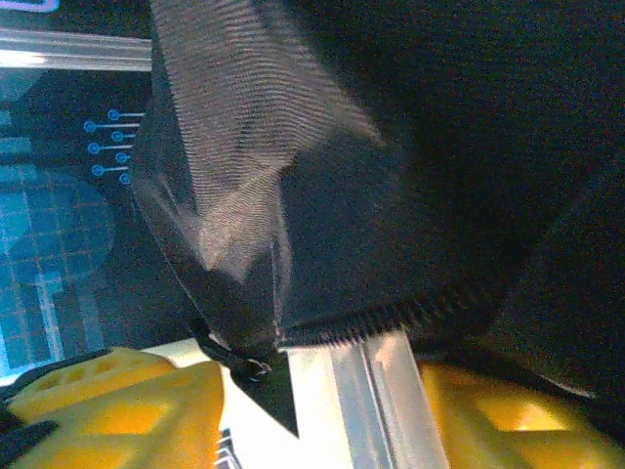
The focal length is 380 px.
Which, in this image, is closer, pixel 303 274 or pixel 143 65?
pixel 303 274

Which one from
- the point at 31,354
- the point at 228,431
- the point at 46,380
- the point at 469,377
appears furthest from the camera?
the point at 228,431

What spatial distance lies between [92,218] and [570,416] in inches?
27.58

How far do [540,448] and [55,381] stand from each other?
0.18m

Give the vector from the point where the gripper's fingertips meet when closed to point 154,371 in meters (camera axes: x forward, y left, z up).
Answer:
(0.058, 0.065, -0.018)

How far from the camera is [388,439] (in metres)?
0.07

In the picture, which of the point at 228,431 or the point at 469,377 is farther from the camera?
the point at 228,431

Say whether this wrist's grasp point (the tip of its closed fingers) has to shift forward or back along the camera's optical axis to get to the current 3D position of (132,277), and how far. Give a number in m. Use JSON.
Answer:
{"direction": "forward", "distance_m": 0.561}

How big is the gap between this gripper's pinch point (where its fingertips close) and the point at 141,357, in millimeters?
104

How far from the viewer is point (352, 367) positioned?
3.07 inches

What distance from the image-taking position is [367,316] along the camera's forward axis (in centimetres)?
7.6

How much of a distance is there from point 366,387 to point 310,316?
0.066ft

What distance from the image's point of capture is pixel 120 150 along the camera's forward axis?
649 mm

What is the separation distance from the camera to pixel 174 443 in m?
0.06

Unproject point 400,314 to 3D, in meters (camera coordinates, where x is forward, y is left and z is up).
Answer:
(0.072, -0.016, -0.014)

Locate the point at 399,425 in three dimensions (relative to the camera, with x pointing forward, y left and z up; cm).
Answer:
(7.5, -1.7, -3.7)

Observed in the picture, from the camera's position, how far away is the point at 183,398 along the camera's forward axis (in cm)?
7.2

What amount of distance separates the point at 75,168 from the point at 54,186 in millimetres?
42

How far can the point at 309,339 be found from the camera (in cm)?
8.6

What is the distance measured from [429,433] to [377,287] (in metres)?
0.03

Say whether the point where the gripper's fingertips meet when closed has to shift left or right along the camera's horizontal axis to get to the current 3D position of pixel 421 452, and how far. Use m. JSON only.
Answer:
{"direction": "right", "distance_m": 0.019}

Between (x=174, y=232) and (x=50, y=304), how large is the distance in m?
0.57

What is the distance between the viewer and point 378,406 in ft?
0.25

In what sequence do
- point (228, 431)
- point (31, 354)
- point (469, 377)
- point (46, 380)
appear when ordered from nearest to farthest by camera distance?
point (469, 377) < point (46, 380) < point (31, 354) < point (228, 431)

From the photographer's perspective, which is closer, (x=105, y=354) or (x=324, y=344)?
(x=324, y=344)

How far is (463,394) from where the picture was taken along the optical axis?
0.07 meters

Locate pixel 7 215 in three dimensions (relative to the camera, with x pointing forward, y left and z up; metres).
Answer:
(0.574, 0.466, 0.035)
